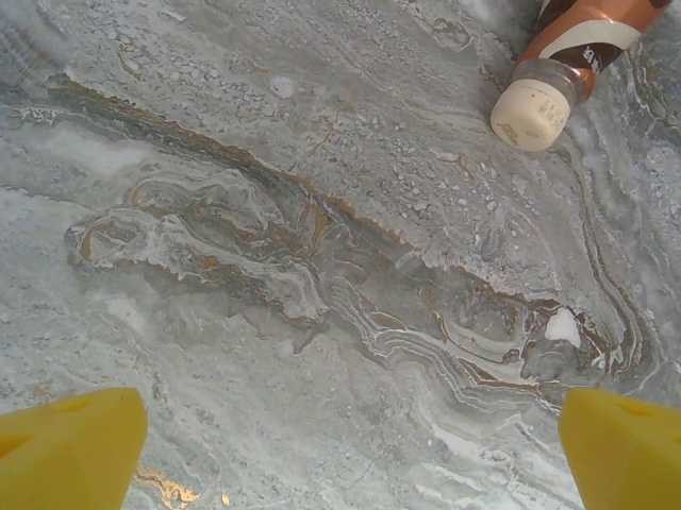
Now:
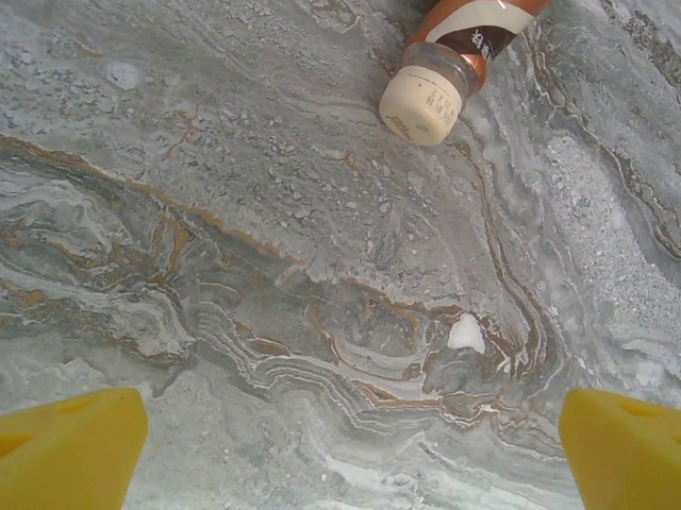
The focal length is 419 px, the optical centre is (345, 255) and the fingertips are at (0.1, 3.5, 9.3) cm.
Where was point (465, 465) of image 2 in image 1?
[559, 452]
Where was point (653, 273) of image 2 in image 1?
out of view
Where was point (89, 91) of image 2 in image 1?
[257, 99]
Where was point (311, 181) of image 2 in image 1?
[428, 179]
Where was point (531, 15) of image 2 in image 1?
[639, 32]
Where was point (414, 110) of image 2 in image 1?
[527, 118]
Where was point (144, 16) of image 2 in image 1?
[299, 39]
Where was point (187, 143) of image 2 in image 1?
[329, 143]
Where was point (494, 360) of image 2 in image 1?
[589, 355]
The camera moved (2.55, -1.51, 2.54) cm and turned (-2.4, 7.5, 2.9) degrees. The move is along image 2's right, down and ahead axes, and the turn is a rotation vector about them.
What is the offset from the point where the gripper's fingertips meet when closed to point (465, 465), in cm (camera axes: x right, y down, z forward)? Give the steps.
Same point in image 1: (559, 452)
Lens distortion: small
Corrected for the turn = (559, 452) rotated by (2.4, -7.5, -2.9) degrees = (499, 412)
Disparity in y = 412 - 465 = -53 px
Pixels from centre = 412 - 255 = 157 px
Depth = (focal length · move down - pixels from centre · move ahead) / disparity = (419 · (-1.51) - 157 · 2.54) / (-53) = (-632.69 - 398.78) / (-53) = -1031.47 / (-53) = 19.5 cm
Right of the camera ≈ 5.6 cm
Down from the camera ≈ 10.0 cm
From the fingertips = (right, down, depth) - fingertips = (5.6, 10.0, 19.5) - (0.1, 3.5, 9.3) = (5.5, 6.5, 10.2) cm
Would the fingertips close on that exact spot? no
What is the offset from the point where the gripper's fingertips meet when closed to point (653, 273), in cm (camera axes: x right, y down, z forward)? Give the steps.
Same point in image 1: out of view, so can't triangulate
Depth ≈ 25.1 cm
Right of the camera ≈ 18.7 cm
Down from the camera ≈ 1.1 cm
From the fingertips = (right, down, depth) - fingertips = (18.7, 1.1, 25.1) - (0.1, 3.5, 9.3) = (18.6, -2.4, 15.8) cm
Would the fingertips close on that exact spot? no
